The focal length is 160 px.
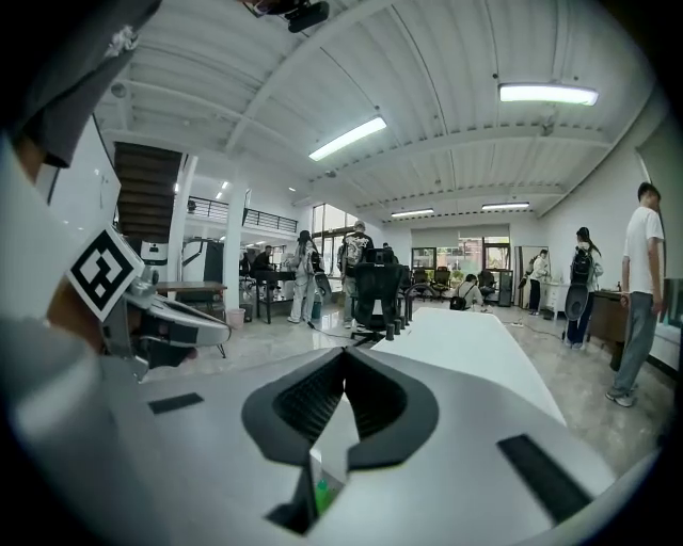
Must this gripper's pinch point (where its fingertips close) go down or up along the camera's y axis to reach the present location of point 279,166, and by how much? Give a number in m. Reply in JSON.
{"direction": "up", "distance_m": 2.072}

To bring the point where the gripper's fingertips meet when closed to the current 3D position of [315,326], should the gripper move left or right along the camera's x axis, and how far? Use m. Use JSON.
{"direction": "left", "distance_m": 0.429}

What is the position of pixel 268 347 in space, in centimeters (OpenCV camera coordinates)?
(-87.5, 94.3, 171.1)

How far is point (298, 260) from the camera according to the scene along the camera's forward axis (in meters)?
2.675

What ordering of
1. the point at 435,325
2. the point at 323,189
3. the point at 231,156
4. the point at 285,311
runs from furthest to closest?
the point at 323,189 > the point at 285,311 > the point at 231,156 > the point at 435,325

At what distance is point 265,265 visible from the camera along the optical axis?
410.0 centimetres

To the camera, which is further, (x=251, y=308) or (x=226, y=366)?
(x=251, y=308)

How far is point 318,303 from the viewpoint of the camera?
2.993 meters

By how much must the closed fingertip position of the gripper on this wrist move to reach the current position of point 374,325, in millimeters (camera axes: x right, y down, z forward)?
(345, 558, 1522)

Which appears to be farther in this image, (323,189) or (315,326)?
(323,189)

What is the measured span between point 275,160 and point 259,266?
263.0cm

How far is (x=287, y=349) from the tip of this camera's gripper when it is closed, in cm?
194.2

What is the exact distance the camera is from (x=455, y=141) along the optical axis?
5.265 feet

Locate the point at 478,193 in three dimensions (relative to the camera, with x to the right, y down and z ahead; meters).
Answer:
(3.078, -1.680, 2.797)

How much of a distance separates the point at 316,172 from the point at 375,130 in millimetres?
1808

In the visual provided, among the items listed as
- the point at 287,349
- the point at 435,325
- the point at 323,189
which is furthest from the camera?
the point at 323,189

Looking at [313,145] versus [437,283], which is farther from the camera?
[437,283]

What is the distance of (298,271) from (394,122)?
104.86 inches

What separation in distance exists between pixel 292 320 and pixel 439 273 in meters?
4.291

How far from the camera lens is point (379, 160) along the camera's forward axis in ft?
7.811

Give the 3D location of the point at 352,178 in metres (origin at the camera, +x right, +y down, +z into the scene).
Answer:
(0.233, -1.939, 3.229)

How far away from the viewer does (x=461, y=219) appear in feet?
13.293

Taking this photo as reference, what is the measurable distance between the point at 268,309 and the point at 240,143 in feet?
9.225

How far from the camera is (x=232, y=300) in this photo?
2269 mm

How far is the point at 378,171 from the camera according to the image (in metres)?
2.897

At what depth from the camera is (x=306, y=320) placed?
2.739 m

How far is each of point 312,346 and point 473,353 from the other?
169.9 cm
